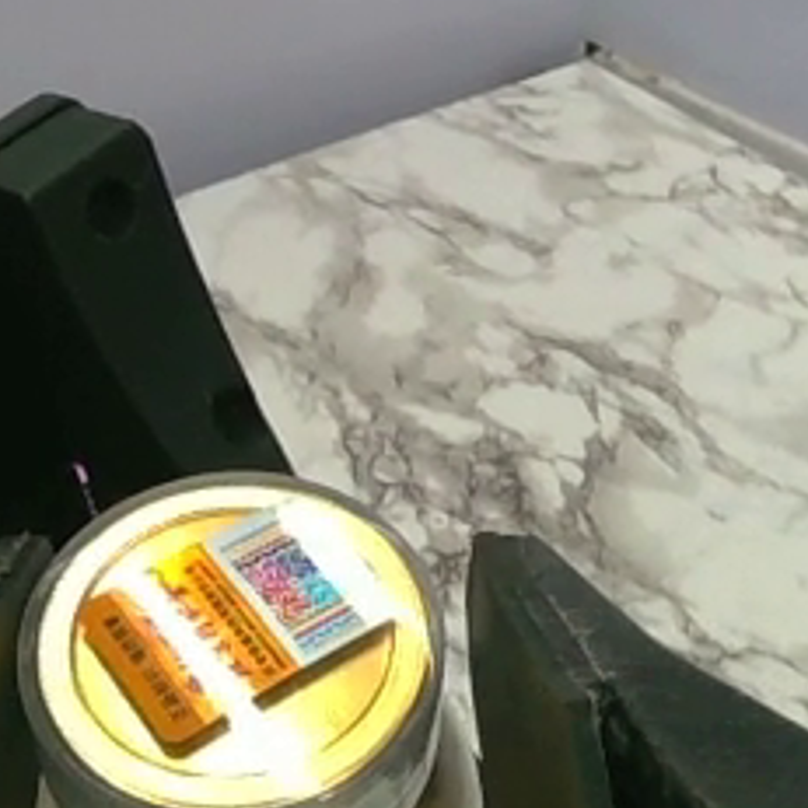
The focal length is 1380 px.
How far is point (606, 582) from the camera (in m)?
0.54
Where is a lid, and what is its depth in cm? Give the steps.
Position in the image: (236, 631)
Edges: (22, 685), (438, 685)
Apparent size = 438 − 22 = 416 px
True size ≈ 3.8 cm
Distance = focal length × true size / apparent size = 1380 × 3.8 / 416 = 12.6 cm
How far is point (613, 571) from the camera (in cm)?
54.0
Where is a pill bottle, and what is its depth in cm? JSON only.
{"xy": [260, 806], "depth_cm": 11.6}
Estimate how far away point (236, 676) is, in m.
0.12
